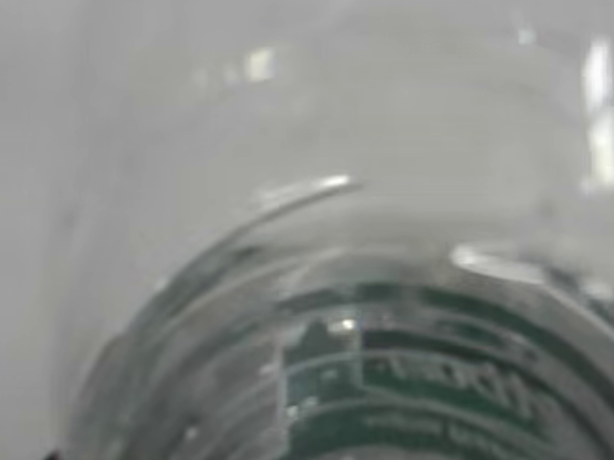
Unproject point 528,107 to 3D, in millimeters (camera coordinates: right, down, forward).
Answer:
(84, -46, 340)

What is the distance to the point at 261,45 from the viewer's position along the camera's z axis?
38.1cm

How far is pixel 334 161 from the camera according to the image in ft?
1.008

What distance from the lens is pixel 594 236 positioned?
27.1 cm

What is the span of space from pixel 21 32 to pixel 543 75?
217 millimetres

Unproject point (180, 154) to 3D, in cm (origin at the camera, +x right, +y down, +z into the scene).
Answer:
(-4.3, -2.6, 31.5)

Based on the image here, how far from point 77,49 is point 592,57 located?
0.214 m

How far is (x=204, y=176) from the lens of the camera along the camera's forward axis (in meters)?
0.303

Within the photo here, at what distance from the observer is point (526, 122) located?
33.1 cm

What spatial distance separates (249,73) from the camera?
1.184ft

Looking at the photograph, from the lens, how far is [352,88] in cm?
35.2

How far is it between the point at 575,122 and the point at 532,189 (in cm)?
5.4

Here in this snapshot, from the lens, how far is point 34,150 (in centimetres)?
31.5

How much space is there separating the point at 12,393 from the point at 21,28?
21.6 cm
